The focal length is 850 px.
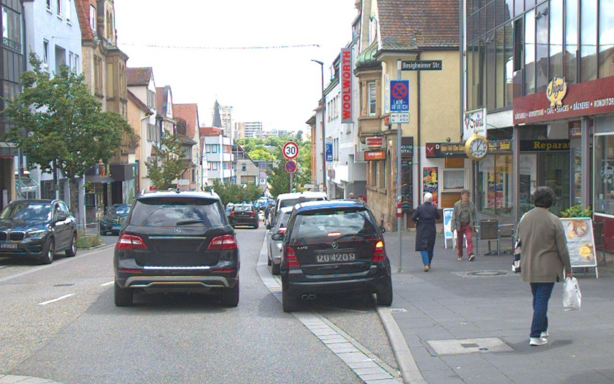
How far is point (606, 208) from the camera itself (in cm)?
1858

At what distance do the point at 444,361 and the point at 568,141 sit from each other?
17.4 metres

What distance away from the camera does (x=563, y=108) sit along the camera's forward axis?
2016 centimetres

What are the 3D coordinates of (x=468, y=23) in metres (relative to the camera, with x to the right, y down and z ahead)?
(6.93, -6.87, 36.55)

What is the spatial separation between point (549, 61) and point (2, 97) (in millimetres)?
20551

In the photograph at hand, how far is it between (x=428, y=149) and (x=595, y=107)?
57.3 feet

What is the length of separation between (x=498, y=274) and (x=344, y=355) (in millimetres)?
8516

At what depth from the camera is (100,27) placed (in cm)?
5366

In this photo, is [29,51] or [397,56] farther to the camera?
[29,51]

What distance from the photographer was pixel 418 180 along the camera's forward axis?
35862mm

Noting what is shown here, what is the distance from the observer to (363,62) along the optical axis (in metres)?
39.2

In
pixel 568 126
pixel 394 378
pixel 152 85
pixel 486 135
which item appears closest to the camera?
pixel 394 378

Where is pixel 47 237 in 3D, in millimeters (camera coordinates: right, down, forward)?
(-6995, 1162, 22670)

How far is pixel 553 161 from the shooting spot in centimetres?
2754

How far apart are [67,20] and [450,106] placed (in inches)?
827

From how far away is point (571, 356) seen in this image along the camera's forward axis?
811 centimetres

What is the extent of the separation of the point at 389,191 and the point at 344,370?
29.4 metres

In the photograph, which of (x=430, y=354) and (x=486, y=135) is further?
(x=486, y=135)

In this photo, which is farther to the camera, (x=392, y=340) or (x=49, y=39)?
(x=49, y=39)

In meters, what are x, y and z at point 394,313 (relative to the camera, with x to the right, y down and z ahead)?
(1.20, 1.60, 11.64)

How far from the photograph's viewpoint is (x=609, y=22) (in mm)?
19812

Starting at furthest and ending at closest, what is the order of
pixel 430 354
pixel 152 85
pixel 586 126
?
pixel 152 85, pixel 586 126, pixel 430 354

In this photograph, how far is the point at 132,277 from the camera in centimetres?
1196
